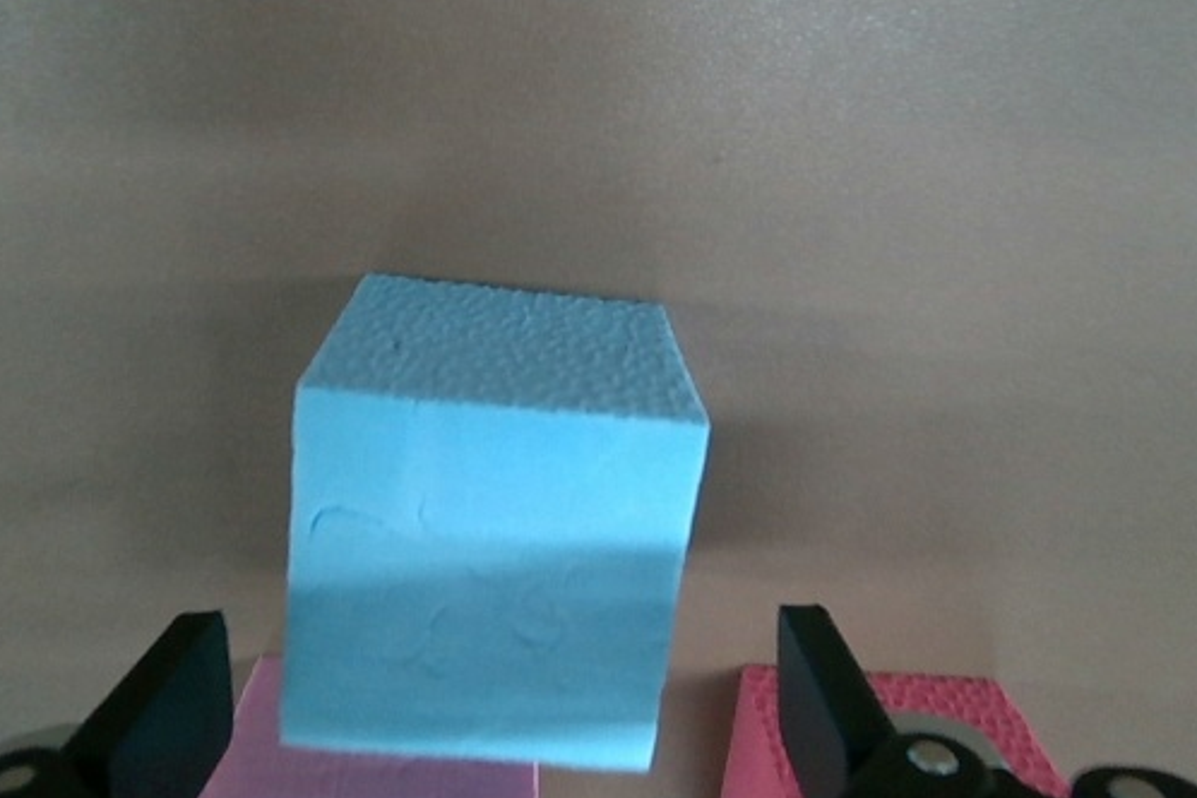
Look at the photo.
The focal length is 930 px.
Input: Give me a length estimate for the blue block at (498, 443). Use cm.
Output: 8.0 centimeters
